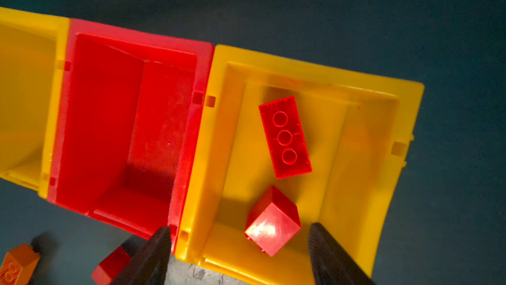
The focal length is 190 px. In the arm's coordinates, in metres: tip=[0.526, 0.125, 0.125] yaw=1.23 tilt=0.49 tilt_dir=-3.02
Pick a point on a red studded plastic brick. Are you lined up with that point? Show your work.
Red studded plastic brick: at (280, 111)
Going straight down, the gripper lands at: (253, 176)
Gap right in the image ≈ 0.025 m
Gap up in the image ≈ 0.061 m
Image right, in the arm's axes = (cos(yaw), sin(yaw)) = (cos(1.23), sin(1.23)) = (0.334, 0.942)
Image up, in the arm's axes = (-sin(yaw), cos(yaw)) = (-0.942, 0.334)
Move = gap right × image right + gap up × image up = 0.025 × (0.334, 0.942) + 0.061 × (-0.942, 0.334) = (-0.049, 0.044) m
Goal = tip + move = (0.526, 0.125) + (-0.049, 0.044) = (0.477, 0.169) m
Distance to move = √((-0.049)² + 0.044²) = 0.066 m
Lined up (within 0.02 m)? 0.066 ≥ 0.02, so no
